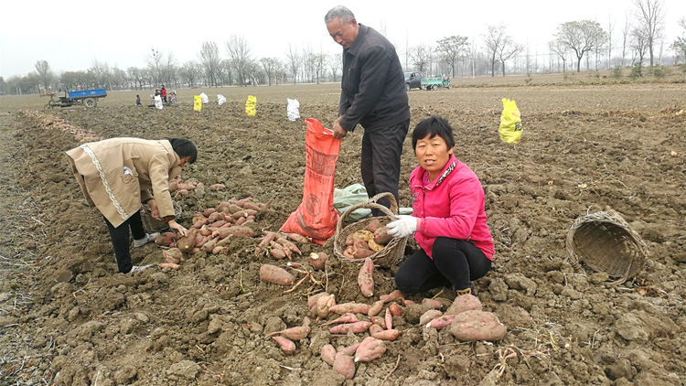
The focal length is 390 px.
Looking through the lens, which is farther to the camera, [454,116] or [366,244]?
[454,116]

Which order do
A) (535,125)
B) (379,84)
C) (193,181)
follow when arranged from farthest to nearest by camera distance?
(535,125) → (193,181) → (379,84)

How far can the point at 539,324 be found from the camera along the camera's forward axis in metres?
2.08

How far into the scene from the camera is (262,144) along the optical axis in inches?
290

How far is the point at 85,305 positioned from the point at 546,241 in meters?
3.37

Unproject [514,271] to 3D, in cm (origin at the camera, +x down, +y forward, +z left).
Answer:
(55, 272, -120)

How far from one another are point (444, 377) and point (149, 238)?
291 cm

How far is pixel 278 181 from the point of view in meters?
5.08

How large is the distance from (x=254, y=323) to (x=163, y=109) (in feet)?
56.7

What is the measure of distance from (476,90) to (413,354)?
25.5 m

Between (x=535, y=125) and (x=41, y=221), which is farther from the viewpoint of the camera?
(x=535, y=125)

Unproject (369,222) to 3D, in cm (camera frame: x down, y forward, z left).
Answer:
(23, 307, -21)

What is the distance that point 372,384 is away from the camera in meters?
1.78

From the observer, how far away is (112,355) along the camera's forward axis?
211cm

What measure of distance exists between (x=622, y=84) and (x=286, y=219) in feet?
74.5

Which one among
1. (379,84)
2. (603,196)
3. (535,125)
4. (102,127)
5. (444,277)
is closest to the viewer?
(444,277)

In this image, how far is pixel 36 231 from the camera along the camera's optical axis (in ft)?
13.0

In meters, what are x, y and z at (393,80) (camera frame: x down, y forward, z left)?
(-0.93, 3.22, -0.42)

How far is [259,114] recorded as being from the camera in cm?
1250

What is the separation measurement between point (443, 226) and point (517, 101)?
1485 centimetres

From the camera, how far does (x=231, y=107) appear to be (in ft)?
52.7

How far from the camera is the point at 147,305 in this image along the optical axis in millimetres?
2596

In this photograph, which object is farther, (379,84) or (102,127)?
(102,127)
